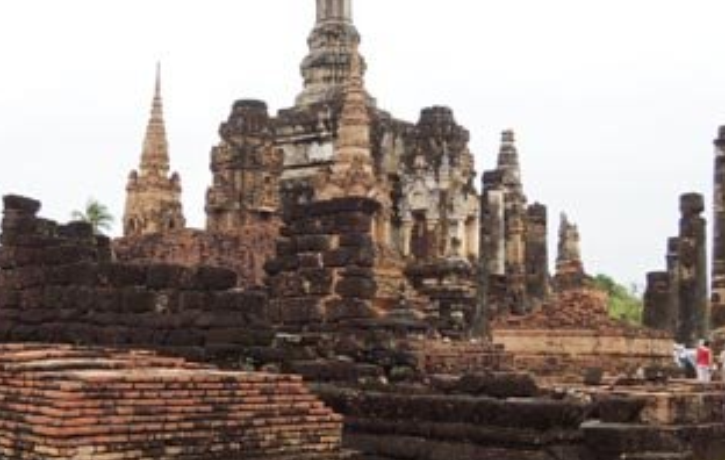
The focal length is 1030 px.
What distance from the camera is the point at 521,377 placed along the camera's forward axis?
938 centimetres

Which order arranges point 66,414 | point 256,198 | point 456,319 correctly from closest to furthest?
1. point 66,414
2. point 456,319
3. point 256,198

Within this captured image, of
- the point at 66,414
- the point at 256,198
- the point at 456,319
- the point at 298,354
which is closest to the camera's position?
the point at 66,414

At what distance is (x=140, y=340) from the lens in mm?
11324

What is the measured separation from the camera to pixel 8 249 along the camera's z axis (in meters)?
12.8

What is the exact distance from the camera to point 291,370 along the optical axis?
11776 millimetres

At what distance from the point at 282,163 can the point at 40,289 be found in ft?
66.3

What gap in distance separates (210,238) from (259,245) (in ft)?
4.26

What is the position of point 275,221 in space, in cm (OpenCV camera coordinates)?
(-243, -22, 2853)

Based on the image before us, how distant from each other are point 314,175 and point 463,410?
22464mm

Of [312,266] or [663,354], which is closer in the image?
[312,266]

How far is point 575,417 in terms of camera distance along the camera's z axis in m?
9.04

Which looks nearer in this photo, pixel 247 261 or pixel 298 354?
pixel 298 354

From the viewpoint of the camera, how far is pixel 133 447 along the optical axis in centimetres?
636

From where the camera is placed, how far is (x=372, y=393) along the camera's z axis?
1026cm

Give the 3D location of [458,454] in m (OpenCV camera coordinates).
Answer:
(0.84, 1.96, 9.00)

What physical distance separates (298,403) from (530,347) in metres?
14.3

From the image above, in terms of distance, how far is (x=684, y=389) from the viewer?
16286 mm

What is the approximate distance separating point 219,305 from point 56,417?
209 inches

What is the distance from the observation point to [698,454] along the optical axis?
15203 mm

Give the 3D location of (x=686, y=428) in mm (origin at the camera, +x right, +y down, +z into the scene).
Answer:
(4595, 2840, 14970)

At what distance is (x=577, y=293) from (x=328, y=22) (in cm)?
1652

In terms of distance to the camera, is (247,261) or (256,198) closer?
(247,261)
